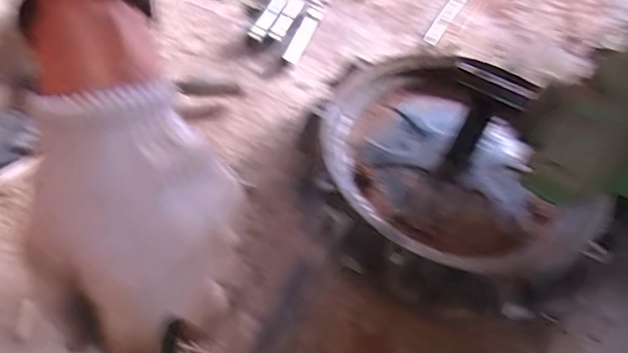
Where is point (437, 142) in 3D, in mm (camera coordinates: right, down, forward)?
(148, -41, 663)

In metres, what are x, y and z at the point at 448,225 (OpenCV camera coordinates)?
(0.144, 0.052, 0.593)

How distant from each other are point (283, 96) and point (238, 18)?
0.184 meters

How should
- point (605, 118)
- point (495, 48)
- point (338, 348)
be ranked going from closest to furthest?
point (605, 118), point (338, 348), point (495, 48)

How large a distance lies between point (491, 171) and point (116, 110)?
1.557ft

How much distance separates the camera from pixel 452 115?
698mm

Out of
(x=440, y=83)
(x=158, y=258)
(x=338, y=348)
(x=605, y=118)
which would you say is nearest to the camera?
(x=158, y=258)

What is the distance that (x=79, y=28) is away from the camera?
10.78 inches

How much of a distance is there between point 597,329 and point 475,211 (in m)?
0.170

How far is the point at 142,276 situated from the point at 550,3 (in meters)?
0.896

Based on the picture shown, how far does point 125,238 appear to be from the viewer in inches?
10.22

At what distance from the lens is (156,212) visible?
10.44 inches

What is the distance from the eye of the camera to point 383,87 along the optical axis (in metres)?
0.703

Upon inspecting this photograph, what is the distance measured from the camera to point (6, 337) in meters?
0.502

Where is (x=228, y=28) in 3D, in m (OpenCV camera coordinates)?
(-0.129, -0.222, 0.814)

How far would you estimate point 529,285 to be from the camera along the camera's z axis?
0.519m

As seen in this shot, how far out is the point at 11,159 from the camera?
588 mm

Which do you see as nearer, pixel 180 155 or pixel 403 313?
pixel 180 155

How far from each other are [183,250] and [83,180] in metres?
0.060

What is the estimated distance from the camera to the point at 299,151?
2.129 feet

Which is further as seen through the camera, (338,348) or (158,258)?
(338,348)

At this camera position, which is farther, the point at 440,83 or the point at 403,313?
the point at 440,83

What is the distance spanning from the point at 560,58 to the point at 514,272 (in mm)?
439
